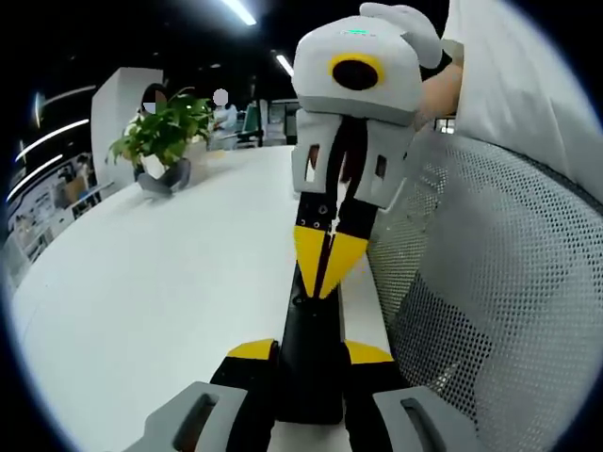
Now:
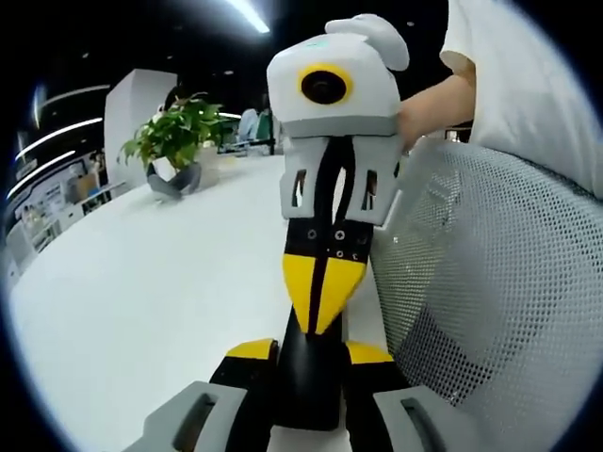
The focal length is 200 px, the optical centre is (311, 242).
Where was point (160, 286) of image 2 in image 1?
[157, 286]
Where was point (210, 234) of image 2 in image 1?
[203, 229]
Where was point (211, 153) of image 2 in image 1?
[200, 149]
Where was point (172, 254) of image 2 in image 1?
[167, 253]
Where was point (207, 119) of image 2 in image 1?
[195, 113]
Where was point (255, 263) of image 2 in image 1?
[250, 256]
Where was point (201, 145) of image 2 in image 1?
[189, 140]
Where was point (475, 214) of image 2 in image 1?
[465, 203]
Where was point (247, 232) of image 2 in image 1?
[239, 226]
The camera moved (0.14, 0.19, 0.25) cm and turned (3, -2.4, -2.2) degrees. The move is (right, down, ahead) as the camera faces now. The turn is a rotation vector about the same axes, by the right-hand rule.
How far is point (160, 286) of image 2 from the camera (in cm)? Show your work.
Same point in image 1: (157, 286)
Lens distortion: too large to triangulate
Depth by eye ≈ 16.5 cm
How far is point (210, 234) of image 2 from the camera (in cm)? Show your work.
Same point in image 1: (203, 229)
Lens distortion: too large to triangulate
Depth by eye ≈ 26.9 cm
